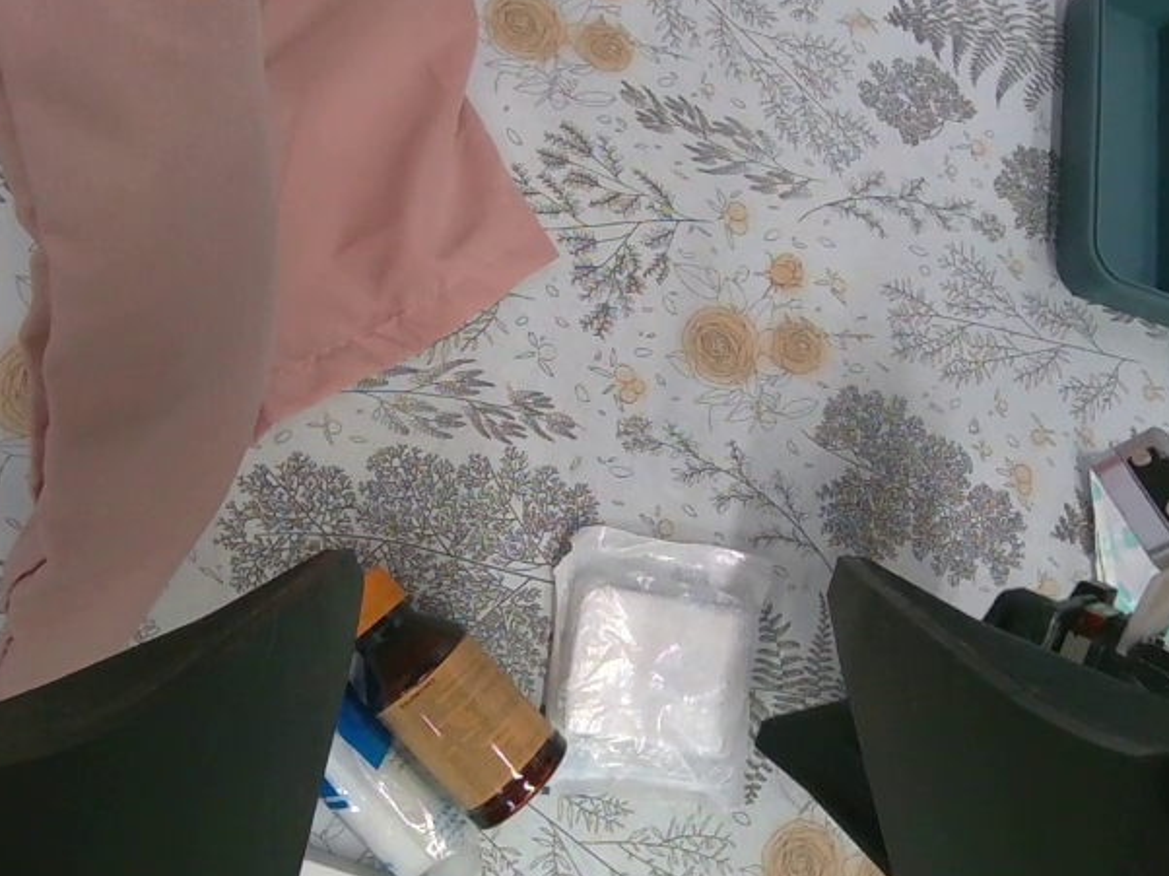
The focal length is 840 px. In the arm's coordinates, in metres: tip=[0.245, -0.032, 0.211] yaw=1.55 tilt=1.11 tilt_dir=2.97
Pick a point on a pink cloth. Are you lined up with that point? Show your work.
Pink cloth: at (237, 140)
Going straight down, the gripper lands at: (464, 614)
Error right in the image ≈ -0.064 m
Error up in the image ≈ 0.068 m
Image right, in the arm's axes = (cos(yaw), sin(yaw)) = (cos(1.55), sin(1.55)) = (0.021, 1.000)
Image up, in the arm's axes = (-sin(yaw), cos(yaw)) = (-1.000, 0.021)
Move = error right · image right + error up · image up = -0.064 · (0.021, 1.000) + 0.068 · (-1.000, 0.021) = (-0.069, -0.063) m
New position = tip + move = (0.245, -0.032) + (-0.069, -0.063) = (0.176, -0.095) m
Length of the move = √((-0.069)² + (-0.063)²) = 0.093 m
Lined up (within 0.02 m)? 0.093 ≥ 0.02, so no
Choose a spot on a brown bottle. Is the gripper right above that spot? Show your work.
Brown bottle: at (443, 694)
Going straight down, the gripper lands at: (464, 614)
Error right in the image ≈ -0.011 m
Error up in the image ≈ -0.029 m
Image right, in the arm's axes = (cos(yaw), sin(yaw)) = (cos(1.55), sin(1.55)) = (0.021, 1.000)
Image up, in the arm's axes = (-sin(yaw), cos(yaw)) = (-1.000, 0.021)
Move = error right · image right + error up · image up = -0.011 · (0.021, 1.000) + (-0.029) · (-1.000, 0.021) = (0.029, -0.012) m
New position = tip + move = (0.245, -0.032) + (0.029, -0.012) = (0.274, -0.044) m
Length of the move = √(0.029² + (-0.012)²) = 0.031 m
Lined up (within 0.02 m)? 0.031 ≥ 0.02, so no
